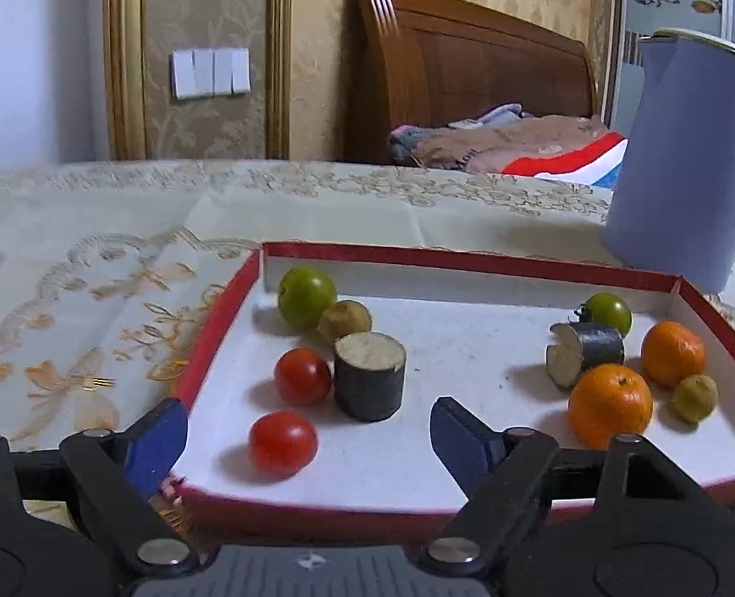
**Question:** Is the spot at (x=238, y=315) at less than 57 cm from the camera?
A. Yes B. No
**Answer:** A. Yes

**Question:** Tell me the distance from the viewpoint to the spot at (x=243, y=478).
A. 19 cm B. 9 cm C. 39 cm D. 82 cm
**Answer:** A. 19 cm

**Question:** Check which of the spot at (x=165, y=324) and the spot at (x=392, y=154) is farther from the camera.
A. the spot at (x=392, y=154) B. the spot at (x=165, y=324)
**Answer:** A. the spot at (x=392, y=154)

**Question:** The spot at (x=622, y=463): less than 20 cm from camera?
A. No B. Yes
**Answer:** B. Yes

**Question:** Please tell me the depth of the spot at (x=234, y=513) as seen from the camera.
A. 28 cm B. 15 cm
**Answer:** B. 15 cm

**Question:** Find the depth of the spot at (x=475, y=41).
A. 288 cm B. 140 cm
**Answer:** B. 140 cm

